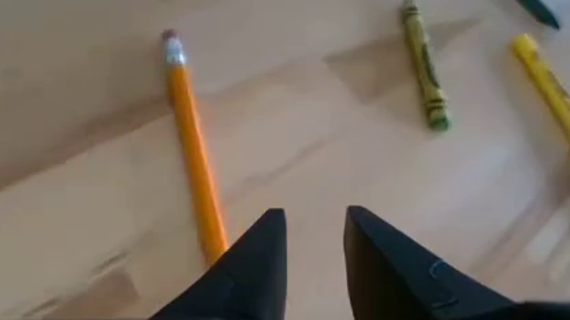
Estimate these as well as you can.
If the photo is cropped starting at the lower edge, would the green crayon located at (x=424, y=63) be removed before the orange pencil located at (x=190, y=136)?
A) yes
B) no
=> B) no
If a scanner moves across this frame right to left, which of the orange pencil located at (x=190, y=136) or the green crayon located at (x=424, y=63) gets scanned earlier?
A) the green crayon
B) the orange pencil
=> A) the green crayon
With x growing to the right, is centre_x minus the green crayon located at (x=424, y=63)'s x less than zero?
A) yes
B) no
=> A) yes
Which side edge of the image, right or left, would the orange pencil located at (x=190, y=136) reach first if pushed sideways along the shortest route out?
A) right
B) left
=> B) left
